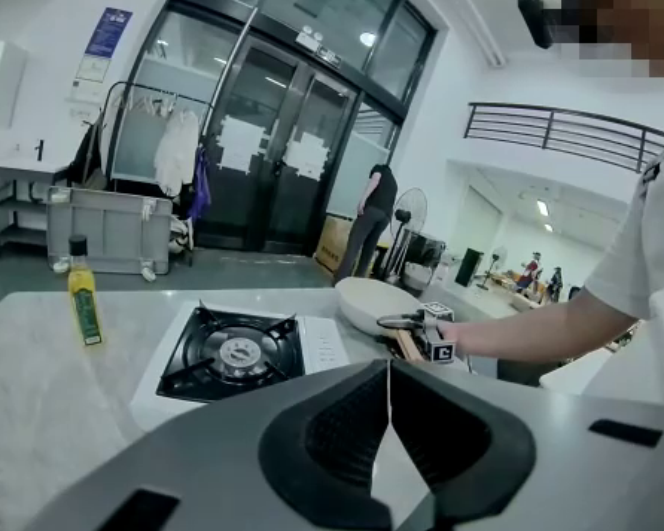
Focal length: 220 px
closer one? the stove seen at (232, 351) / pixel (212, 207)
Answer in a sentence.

Comparing how far the stove seen at (232, 351) and pixel (212, 207) are from the camera, the nearer is the stove seen at (232, 351).

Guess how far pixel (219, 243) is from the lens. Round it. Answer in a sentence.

From the viewpoint of this photo, pixel (219, 243) is 2.7 metres away.

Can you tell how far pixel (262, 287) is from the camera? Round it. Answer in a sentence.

Looking through the camera, pixel (262, 287) is about 2.3 metres away.

